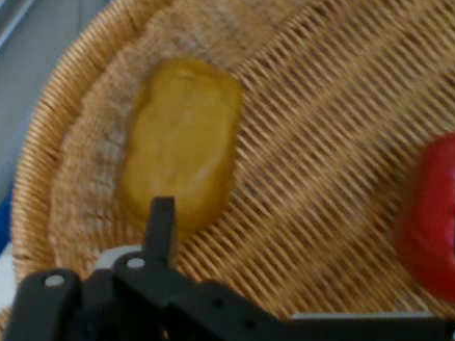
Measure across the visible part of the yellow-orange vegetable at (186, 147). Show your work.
Real size: about 5.1 cm
Endpoints: (128, 137), (234, 156)
Size in pixels = sqrt((234 - 128)^2 + (156 - 137)^2) = 108 px
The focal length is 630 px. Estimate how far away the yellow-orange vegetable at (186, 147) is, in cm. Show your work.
Depth = focal length * real size / size in pixels = 630 * 5.1 / 108 = 29.8 cm
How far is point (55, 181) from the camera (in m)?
0.306
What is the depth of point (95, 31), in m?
0.301
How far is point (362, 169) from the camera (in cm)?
32.8
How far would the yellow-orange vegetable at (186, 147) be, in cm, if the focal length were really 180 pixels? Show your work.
Depth = focal length * real size / size in pixels = 180 * 5.1 / 108 = 8.5 cm
